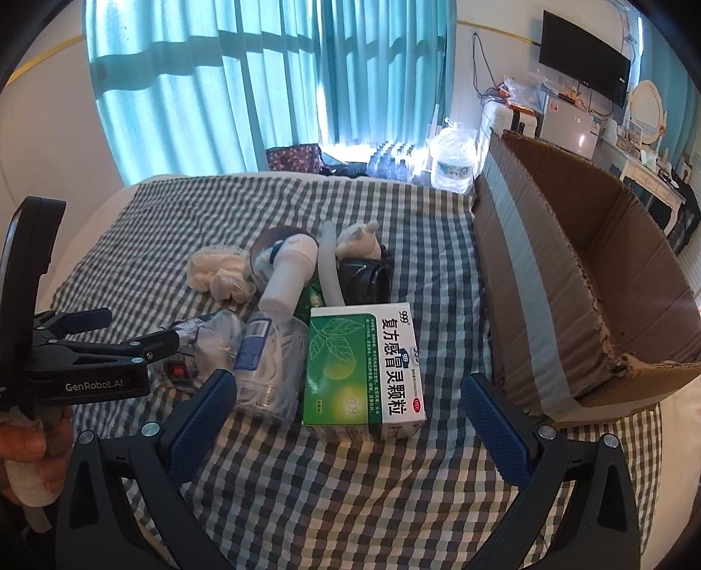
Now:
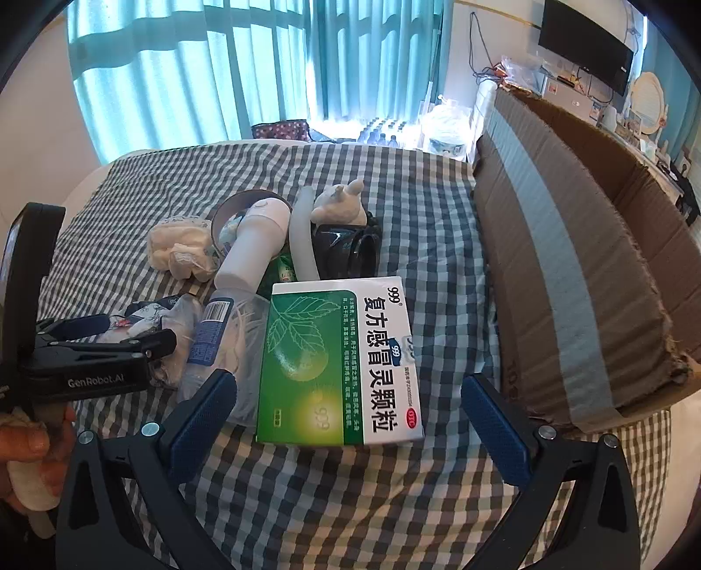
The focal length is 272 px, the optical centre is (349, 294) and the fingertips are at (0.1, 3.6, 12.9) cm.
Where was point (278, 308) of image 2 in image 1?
[317, 327]
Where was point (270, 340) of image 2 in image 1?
[311, 350]
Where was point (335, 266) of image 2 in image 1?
[356, 293]
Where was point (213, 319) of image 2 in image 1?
[256, 334]
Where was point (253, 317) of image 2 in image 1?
[287, 333]
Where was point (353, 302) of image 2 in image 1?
[373, 322]
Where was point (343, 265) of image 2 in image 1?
[363, 293]
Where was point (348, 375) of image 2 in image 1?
[371, 375]
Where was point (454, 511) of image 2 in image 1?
[454, 492]
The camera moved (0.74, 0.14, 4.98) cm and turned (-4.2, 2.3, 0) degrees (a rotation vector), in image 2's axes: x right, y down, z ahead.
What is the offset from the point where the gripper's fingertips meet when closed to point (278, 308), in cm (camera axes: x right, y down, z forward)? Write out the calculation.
In image 1: (317, 327)
Lens distortion: small
Corrected for the turn = (317, 327) rotated by (4.2, -2.3, 0) degrees = (306, 307)
Disparity in x = 306 - 278 = 28 px
Pixels from centre = 306 - 349 = -43 px
Depth = (focal length * move right - pixels from centre * move ahead) / disparity = (272 * 0.74 - (-43) * 4.98) / 28 = (201.28 - (-214.14)) / 28 = 415.42 / 28 = 14.8 cm
Right of the camera = (x - centre x) * depth / focal length = (278 - 349) * 14.8 / 272 = -3.9 cm
Down from the camera = (y - centre y) * depth / focal length = (308 - 294) * 14.8 / 272 = 0.8 cm
From the fingertips = (right, down, depth) - fingertips = (-3.9, 0.8, 14.8) - (0.1, 3.6, 12.9) = (-4.0, -2.8, 1.9) cm
If I closed now, would that point be between the fingertips? no
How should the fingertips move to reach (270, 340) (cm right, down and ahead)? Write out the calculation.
In image 1: (311, 350)
Lens distortion: too large to triangulate
Estimated depth: about 13.4 cm
Right of the camera: about -4.1 cm
Down from the camera: about 2.3 cm
From the fingertips = (right, down, depth) - fingertips = (-4.1, 2.3, 13.4) - (0.1, 3.6, 12.9) = (-4.2, -1.3, 0.5) cm
If I closed now, would that point be between the fingertips? maybe
